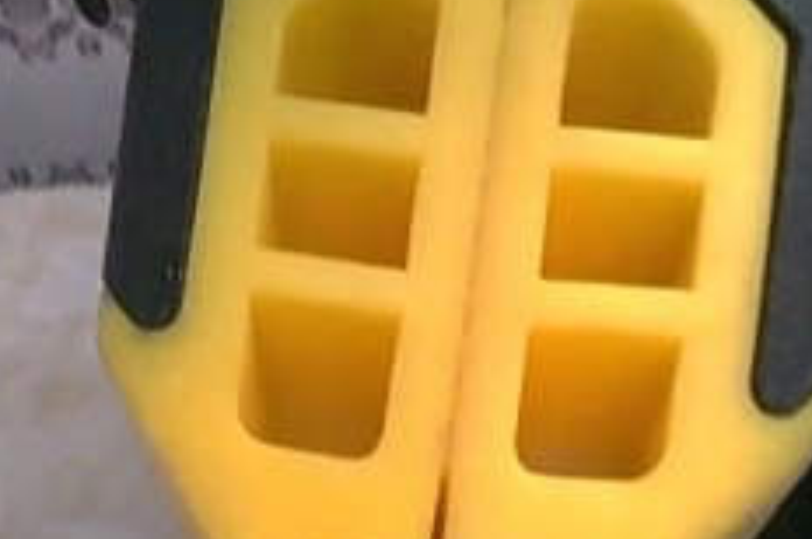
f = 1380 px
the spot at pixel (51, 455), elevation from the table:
0.0 cm
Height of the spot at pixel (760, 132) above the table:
31.0 cm
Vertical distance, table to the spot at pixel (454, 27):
31.7 cm
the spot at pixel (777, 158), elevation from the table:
30.8 cm
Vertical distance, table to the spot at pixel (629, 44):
31.3 cm
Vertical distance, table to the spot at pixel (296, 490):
29.6 cm
